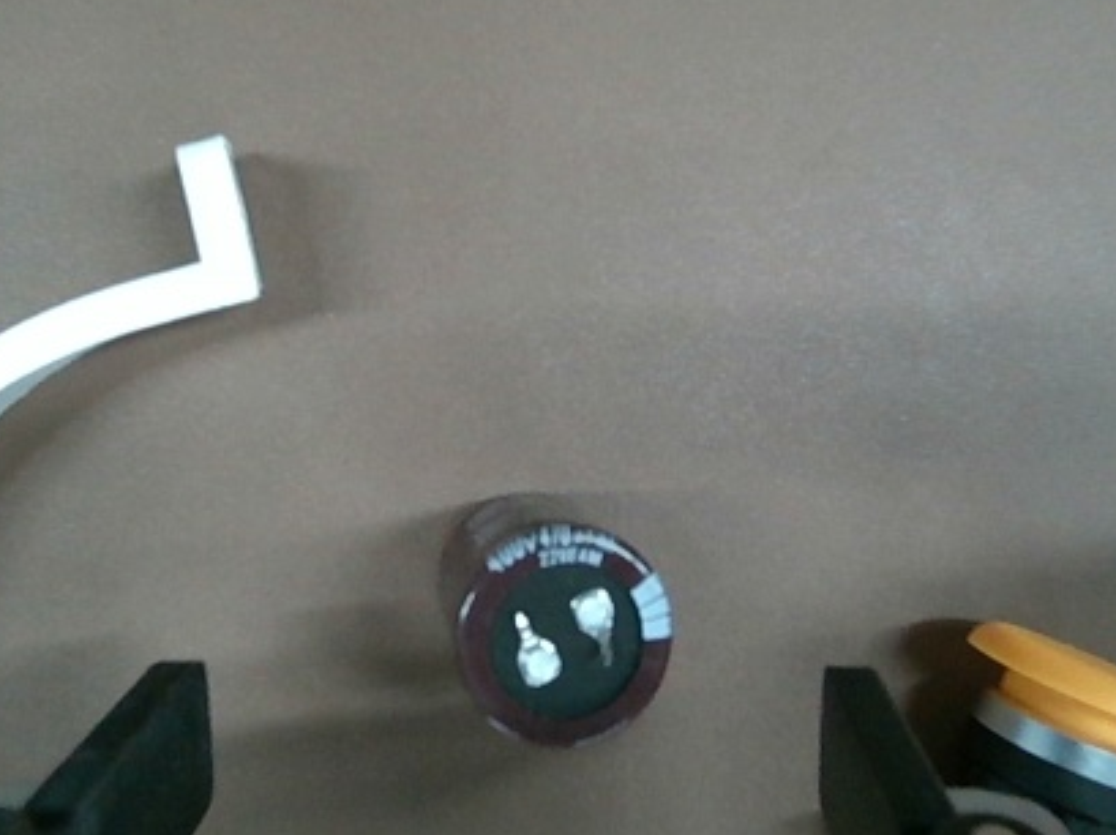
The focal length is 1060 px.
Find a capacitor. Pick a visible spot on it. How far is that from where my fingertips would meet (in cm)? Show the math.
Where the fingertips would meet: at (515, 728), depth ≈ 16.4 cm
Capacitor: at (558, 609), depth ≈ 14.2 cm
Ahead = object depth - fingertip depth = 14.2 - 16.4 = -2.2 cm
Right of the fingertips ≈ 0.7 cm
Down from the fingertips ≈ -2.5 cm
Total distance = sqrt(ahead^2 + right^2 + down^2) = sqrt((-2.2)^2 + 0.7^2 + (-2.5)^2) = 3.4 cm
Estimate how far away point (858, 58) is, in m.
0.202
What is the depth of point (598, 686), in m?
0.142
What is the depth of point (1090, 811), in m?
0.171
